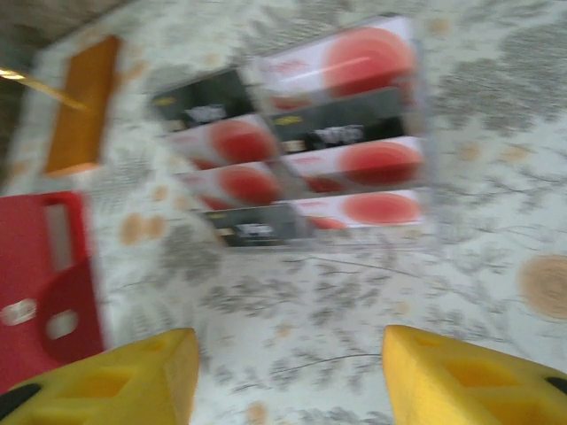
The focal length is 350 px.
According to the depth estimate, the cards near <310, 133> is 23.0 centimetres from the camera.
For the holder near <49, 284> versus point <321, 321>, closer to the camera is the holder near <49, 284>.
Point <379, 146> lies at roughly 20.8 centimetres from the camera.
